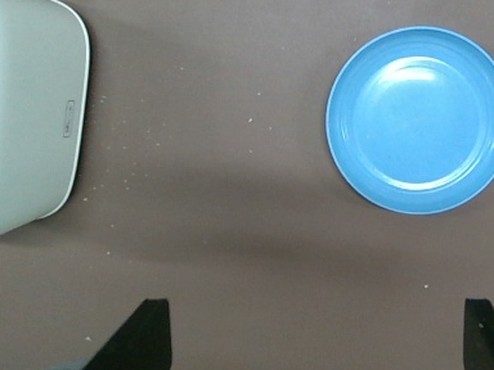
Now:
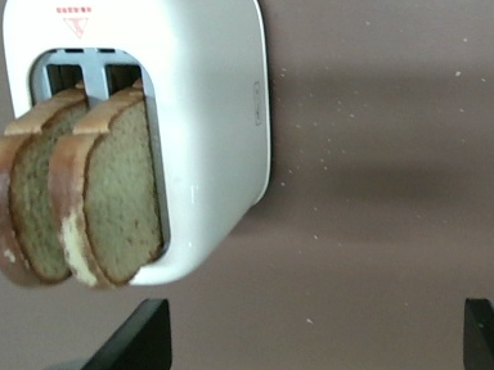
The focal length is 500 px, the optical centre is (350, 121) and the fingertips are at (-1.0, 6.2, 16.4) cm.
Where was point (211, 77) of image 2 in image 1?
[18, 85]
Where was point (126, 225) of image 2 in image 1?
out of view
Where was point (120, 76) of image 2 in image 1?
out of view
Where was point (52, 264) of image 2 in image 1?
out of view
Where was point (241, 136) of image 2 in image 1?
[42, 142]
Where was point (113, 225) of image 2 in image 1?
out of view
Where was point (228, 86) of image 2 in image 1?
[36, 96]
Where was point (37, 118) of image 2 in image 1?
out of view
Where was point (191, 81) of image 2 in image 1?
out of view
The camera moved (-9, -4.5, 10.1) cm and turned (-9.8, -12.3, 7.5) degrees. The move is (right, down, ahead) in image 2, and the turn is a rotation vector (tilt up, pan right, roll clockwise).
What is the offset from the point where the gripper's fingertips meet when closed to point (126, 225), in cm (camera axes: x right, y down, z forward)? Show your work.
In image 1: out of view, so can't triangulate
Estimated depth ≈ 30.1 cm
Right of the camera = (x - centre x) * depth / focal length = (126 - 350) * 30.1 / 500 = -13.5 cm
Down from the camera = (y - centre y) * depth / focal length = (225 - 121) * 30.1 / 500 = 6.3 cm
Offset = (right, down, depth) - fingertips = (-13.5, 6.3, 30.1) - (-1.0, 6.2, 16.4) = (-12.5, 0.1, 13.7) cm
Is that point where the fingertips would close? no
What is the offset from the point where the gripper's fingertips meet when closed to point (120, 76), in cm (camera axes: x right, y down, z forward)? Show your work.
In image 1: out of view, so can't triangulate
Estimated depth ≈ 32.7 cm
Right of the camera = (x - centre x) * depth / focal length = (120 - 350) * 32.7 / 500 = -15.0 cm
Down from the camera = (y - centre y) * depth / focal length = (76 - 121) * 32.7 / 500 = -2.9 cm
Offset = (right, down, depth) - fingertips = (-15.0, -2.9, 32.7) - (-1.0, 6.2, 16.4) = (-14.0, -9.1, 16.3) cm
Is that point where the fingertips would close? no
